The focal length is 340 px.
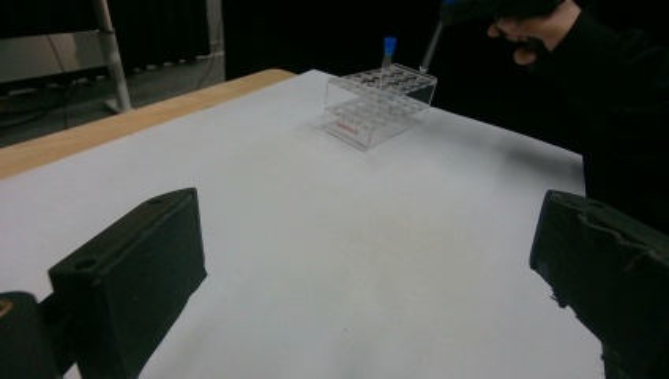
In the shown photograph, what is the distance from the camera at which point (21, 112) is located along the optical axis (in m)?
1.594

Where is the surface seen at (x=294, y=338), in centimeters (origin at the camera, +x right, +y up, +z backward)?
(-2.7, -9.9, -22.7)

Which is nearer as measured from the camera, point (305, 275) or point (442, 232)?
point (305, 275)

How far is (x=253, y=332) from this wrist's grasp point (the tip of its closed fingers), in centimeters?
15.6

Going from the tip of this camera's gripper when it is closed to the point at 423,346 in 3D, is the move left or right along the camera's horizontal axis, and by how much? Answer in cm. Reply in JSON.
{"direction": "right", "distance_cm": 5.2}

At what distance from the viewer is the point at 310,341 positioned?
0.227 meters

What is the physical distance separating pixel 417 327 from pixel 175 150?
0.315 metres

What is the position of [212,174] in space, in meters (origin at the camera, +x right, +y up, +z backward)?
(-0.130, 0.017, -0.364)

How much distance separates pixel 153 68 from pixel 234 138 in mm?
2271

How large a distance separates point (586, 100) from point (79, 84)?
7.745 feet

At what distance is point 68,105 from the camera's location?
5.652 ft

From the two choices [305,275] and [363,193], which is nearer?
[305,275]

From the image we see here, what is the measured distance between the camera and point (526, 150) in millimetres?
517

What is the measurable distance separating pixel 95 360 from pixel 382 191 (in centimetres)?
33.4

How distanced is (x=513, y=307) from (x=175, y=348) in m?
0.250

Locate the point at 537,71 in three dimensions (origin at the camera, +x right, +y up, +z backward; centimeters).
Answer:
(25.9, 15.1, -43.4)

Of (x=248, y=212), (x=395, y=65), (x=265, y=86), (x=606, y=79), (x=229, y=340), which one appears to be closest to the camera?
(x=229, y=340)

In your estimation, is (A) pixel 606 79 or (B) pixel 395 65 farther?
(B) pixel 395 65

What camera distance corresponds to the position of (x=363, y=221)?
13.11 inches

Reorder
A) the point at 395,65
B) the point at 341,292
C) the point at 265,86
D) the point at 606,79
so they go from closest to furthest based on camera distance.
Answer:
1. the point at 341,292
2. the point at 606,79
3. the point at 395,65
4. the point at 265,86

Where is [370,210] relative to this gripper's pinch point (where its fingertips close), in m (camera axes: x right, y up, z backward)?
(0.026, -0.013, -0.235)

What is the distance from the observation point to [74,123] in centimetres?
158.9

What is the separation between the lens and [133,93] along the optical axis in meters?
1.942

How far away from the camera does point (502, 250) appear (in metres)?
0.326

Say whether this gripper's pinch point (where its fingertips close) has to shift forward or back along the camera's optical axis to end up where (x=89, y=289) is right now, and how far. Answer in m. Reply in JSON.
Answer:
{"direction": "back", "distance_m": 0.057}

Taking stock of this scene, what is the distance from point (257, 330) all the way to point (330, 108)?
1.059 ft

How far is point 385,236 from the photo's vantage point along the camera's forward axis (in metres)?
0.320
